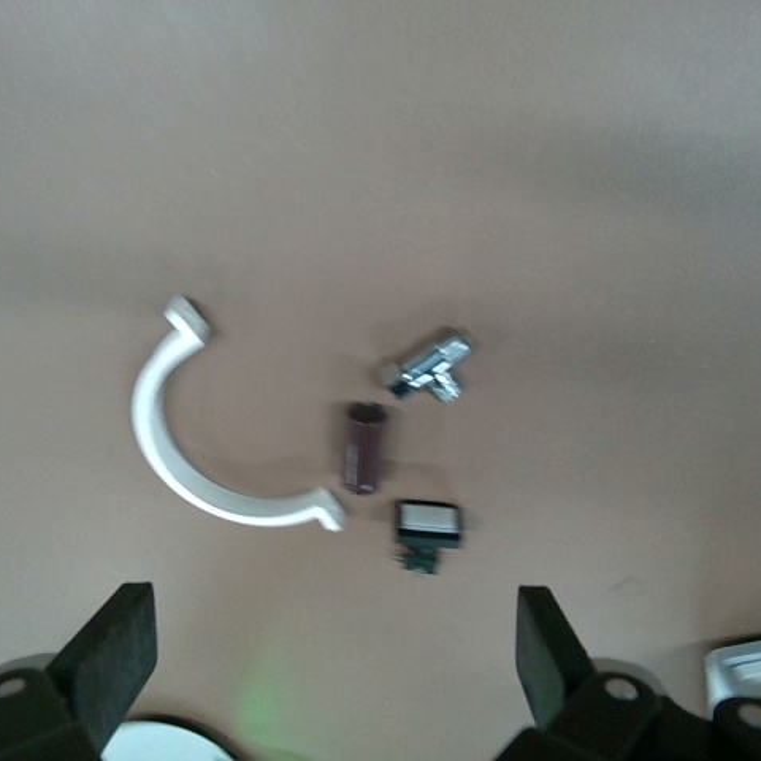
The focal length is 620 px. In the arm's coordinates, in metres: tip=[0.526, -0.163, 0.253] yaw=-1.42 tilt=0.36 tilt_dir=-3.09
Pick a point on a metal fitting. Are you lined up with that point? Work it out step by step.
Metal fitting: pixel (428, 365)
Where the gripper would land: (371, 308)
Error right in the picture ≈ 0.037 m
Error up in the picture ≈ -0.035 m
Picture right, in the arm's axes = (cos(yaw), sin(yaw)) = (cos(-1.42), sin(-1.42)) = (0.150, -0.989)
Picture up, in the arm's axes = (-sin(yaw), cos(yaw)) = (0.989, 0.150)
Move = error right · picture right + error up · picture up = 0.037 · (0.150, -0.989) + (-0.035) · (0.989, 0.150) = (-0.029, -0.042) m
New position = tip + move = (0.526, -0.163) + (-0.029, -0.042) = (0.497, -0.205) m
Distance to move = √((-0.029)² + (-0.042)²) = 0.051 m
Lined up (within 0.02 m)? 0.051 ≥ 0.02, so no
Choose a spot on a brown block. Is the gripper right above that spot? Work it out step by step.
Brown block: pixel (362, 447)
Where the gripper would land: (371, 308)
Error right in the picture ≈ -0.008 m
Error up in the picture ≈ -0.094 m
Picture right, in the arm's axes = (cos(yaw), sin(yaw)) = (cos(-1.42), sin(-1.42)) = (0.150, -0.989)
Picture up, in the arm's axes = (-sin(yaw), cos(yaw)) = (0.989, 0.150)
Move = error right · picture right + error up · picture up = -0.008 · (0.150, -0.989) + (-0.094) · (0.989, 0.150) = (-0.094, -0.006) m
New position = tip + move = (0.526, -0.163) + (-0.094, -0.006) = (0.432, -0.169) m
Distance to move = √((-0.094)² + (-0.006)²) = 0.094 m
Lined up (within 0.02 m)? 0.094 ≥ 0.02, so no
